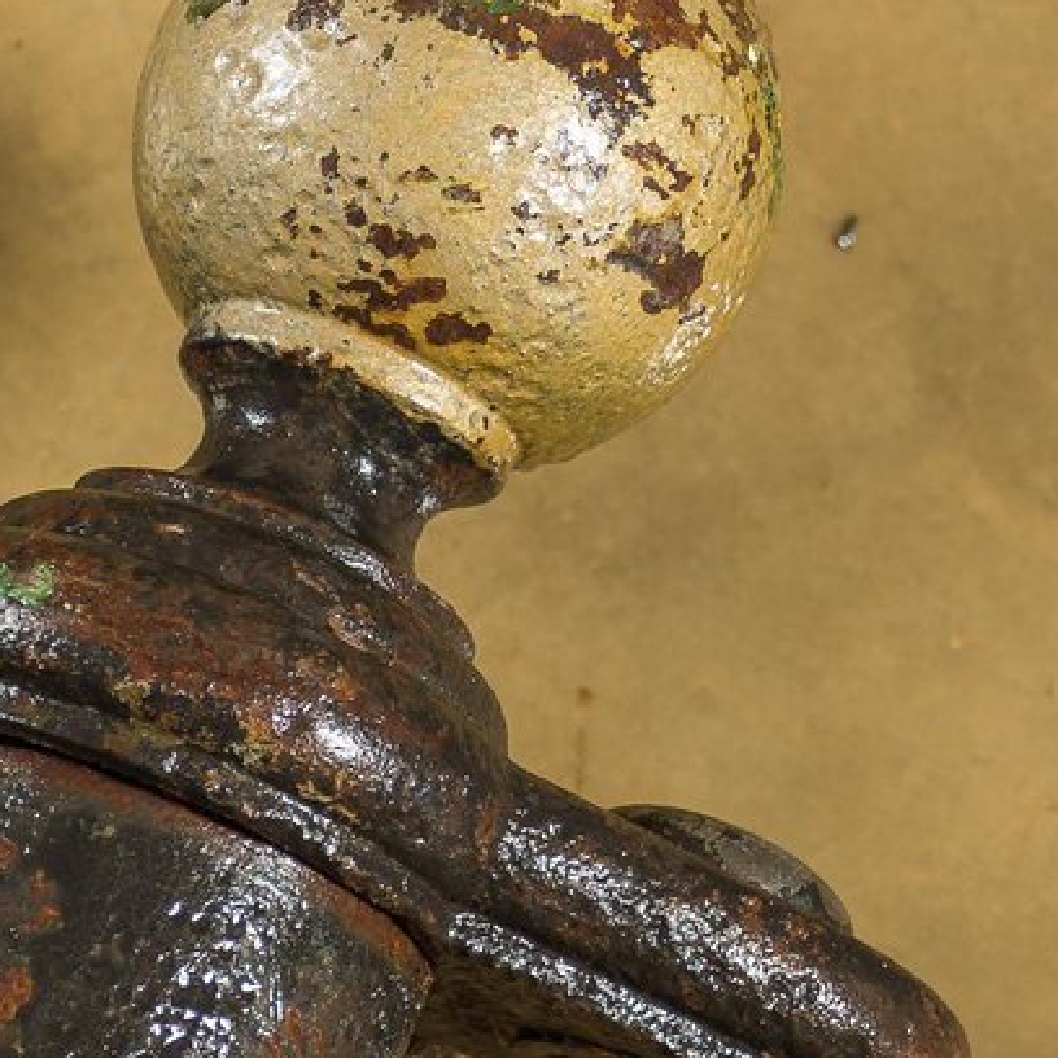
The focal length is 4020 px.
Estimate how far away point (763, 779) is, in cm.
70.9
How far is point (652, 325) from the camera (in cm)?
55.5
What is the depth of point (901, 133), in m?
0.745
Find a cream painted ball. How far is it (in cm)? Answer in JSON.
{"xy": [465, 130], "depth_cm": 53.5}
